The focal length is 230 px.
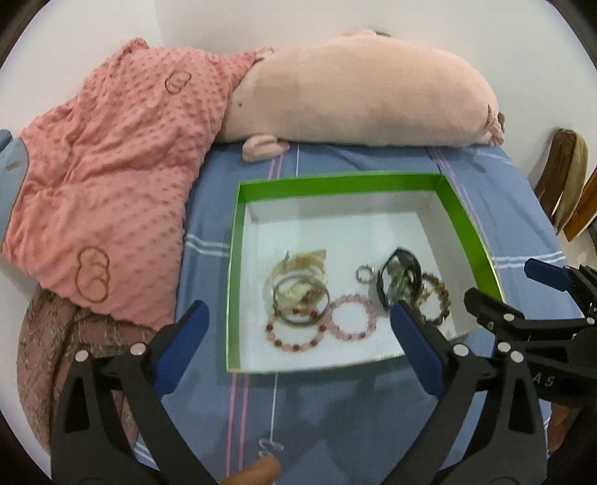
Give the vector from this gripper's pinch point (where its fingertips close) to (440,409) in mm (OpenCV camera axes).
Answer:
(40, 13, -89)

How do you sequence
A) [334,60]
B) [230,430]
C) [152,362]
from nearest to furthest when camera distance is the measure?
[152,362] → [230,430] → [334,60]

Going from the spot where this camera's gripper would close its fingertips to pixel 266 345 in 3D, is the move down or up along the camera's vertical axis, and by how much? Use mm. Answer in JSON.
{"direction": "down", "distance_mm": 82}

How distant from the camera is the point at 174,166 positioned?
0.316 m

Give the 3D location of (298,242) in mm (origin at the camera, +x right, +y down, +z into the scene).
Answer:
(0, 6, 299)

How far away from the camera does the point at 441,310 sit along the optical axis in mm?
233

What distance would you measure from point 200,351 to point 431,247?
1.076 feet

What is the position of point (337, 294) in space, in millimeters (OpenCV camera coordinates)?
(45, 65, 258)

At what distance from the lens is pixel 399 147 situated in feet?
1.350

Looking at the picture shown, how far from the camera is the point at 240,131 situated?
0.387 meters

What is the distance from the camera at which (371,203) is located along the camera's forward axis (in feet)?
0.995

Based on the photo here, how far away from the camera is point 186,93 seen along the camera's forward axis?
0.969ft

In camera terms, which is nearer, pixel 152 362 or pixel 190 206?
pixel 152 362

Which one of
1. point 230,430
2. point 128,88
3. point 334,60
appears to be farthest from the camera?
point 334,60

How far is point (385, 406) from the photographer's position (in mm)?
182

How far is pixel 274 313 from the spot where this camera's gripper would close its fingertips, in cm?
12.5

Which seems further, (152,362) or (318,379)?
(318,379)

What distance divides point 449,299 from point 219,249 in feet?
1.027

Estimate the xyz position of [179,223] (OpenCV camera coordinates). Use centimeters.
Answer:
(-16.6, -2.0, 28.9)

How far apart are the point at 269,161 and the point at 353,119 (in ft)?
0.550

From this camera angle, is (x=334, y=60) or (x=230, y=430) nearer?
(x=230, y=430)

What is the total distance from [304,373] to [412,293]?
0.498 feet

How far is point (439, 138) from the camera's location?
1.191 ft

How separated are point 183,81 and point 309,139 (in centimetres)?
25.7

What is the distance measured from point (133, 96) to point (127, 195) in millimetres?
188

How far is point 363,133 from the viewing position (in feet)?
1.198

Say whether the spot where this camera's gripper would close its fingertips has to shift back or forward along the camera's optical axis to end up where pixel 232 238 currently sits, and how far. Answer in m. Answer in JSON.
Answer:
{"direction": "forward", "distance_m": 0.088}
